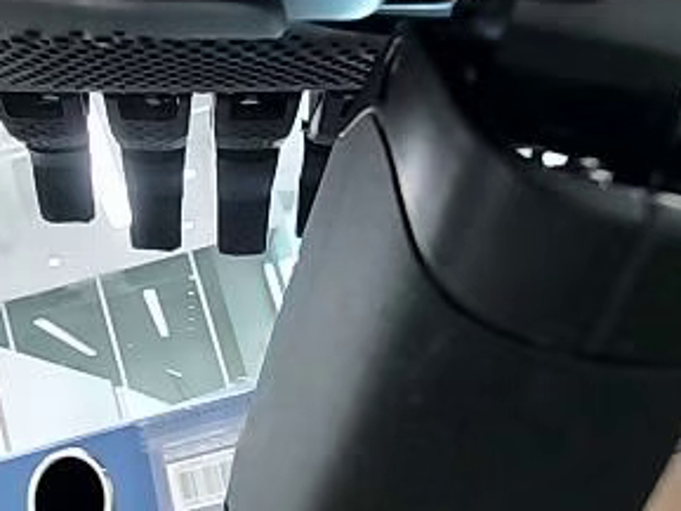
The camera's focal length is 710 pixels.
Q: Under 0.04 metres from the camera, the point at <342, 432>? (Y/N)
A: N
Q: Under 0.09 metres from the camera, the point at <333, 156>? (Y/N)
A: Y
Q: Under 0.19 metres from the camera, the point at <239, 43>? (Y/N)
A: Y
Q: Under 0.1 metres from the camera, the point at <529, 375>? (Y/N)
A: Y
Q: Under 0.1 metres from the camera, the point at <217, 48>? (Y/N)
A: Y
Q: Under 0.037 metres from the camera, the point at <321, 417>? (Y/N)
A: N
